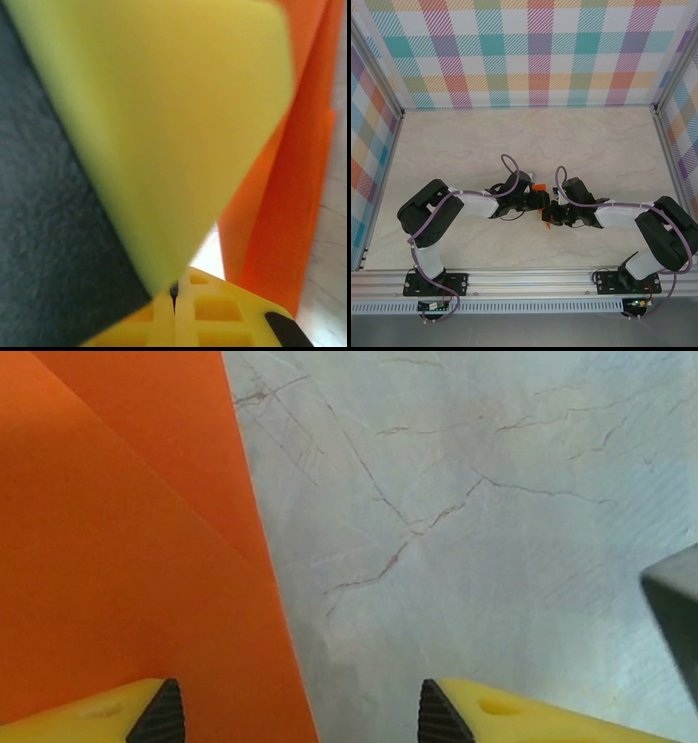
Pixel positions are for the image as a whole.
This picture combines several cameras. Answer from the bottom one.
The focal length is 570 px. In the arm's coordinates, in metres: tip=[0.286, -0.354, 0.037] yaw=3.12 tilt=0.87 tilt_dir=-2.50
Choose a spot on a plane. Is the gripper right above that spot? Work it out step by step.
Plane: pixel (44, 520)
Spot straight below the gripper: (235, 686)
Error right in the image ≈ -0.035 m
Error up in the image ≈ 0.030 m
Image right, in the arm's axes = (cos(yaw), sin(yaw)) = (cos(3.12), sin(3.12)) = (-1.000, 0.022)
Image up, in the arm's axes = (-sin(yaw), cos(yaw)) = (-0.022, -1.000)
Move = error right × image right + error up × image up = -0.035 × (-1.000, 0.022) + 0.030 × (-0.022, -1.000) = (0.034, -0.031) m
New position = tip + move = (0.286, -0.354) + (0.034, -0.031) = (0.320, -0.385) m
Distance to move = √(0.034² + (-0.031)²) = 0.046 m
Lined up (within 0.02 m)? 0.046 ≥ 0.02, so no
